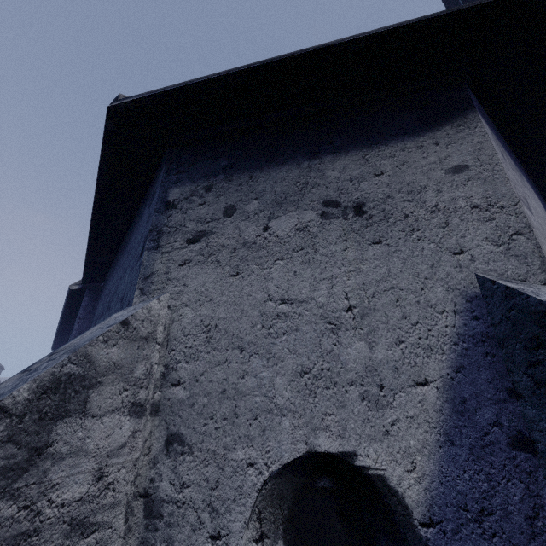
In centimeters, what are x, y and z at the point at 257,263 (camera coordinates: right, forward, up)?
(-14, 245, 9)

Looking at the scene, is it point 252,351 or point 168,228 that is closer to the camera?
point 252,351

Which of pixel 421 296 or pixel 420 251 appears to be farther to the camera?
pixel 420 251

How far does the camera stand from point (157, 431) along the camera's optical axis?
2051 mm

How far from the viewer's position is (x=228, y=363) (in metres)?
2.13

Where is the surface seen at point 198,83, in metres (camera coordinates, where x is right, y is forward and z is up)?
(-0.73, 2.66, 1.85)

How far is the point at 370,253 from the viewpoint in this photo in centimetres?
222

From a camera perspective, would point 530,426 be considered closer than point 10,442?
No

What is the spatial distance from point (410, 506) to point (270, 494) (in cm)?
86

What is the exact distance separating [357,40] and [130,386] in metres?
3.34

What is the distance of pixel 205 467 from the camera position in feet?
6.15

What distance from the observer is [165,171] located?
130 inches

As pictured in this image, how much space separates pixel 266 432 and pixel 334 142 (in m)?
2.71

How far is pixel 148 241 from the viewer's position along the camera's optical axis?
9.46ft

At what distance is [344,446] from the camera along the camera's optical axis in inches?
68.0

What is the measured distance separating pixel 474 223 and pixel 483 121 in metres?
1.18

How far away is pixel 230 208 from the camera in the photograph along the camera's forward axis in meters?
2.79

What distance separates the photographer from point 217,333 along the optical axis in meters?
2.26

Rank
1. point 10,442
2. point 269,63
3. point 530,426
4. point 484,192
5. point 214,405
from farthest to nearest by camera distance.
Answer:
point 269,63 > point 484,192 > point 214,405 > point 530,426 > point 10,442

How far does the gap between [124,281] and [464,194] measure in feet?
12.9

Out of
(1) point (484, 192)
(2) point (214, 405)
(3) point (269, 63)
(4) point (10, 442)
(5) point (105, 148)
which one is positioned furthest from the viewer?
(5) point (105, 148)

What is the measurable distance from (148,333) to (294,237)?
1465mm

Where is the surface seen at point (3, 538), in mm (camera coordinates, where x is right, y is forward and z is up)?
(-1302, 1320, -1285)
